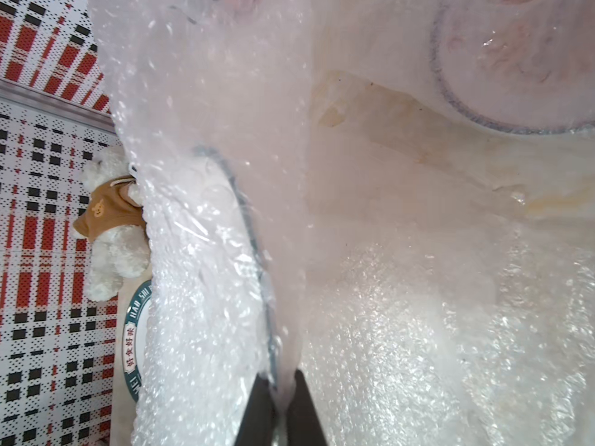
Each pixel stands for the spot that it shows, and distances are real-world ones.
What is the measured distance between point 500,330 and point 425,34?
0.860 feet

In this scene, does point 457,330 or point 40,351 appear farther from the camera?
point 40,351

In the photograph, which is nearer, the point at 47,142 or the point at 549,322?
the point at 549,322

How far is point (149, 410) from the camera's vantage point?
16.1 cm

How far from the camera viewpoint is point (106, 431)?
2.299 ft

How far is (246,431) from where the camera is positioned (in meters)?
0.071

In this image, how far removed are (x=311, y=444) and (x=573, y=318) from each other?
247 millimetres

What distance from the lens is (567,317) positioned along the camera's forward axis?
0.232m

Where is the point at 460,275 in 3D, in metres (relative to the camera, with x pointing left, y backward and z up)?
(-0.135, -0.272, -0.041)

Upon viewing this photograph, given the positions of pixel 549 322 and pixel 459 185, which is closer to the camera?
pixel 549 322

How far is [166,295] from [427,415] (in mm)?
245

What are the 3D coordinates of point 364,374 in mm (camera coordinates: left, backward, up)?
(-63, -305, -138)

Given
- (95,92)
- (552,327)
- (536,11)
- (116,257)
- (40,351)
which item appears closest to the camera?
(552,327)

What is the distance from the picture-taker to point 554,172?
0.808 feet

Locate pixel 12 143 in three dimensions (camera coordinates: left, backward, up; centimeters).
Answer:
(64.6, -62.5, 16.8)

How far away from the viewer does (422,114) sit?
0.307 meters

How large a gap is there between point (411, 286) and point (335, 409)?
14.2 cm

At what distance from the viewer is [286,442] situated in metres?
0.076

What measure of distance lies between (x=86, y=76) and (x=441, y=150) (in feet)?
2.439

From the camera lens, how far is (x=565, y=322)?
0.232m

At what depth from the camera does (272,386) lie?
85 millimetres

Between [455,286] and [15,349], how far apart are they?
814mm

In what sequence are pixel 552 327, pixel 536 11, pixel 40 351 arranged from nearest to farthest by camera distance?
pixel 552 327 → pixel 536 11 → pixel 40 351
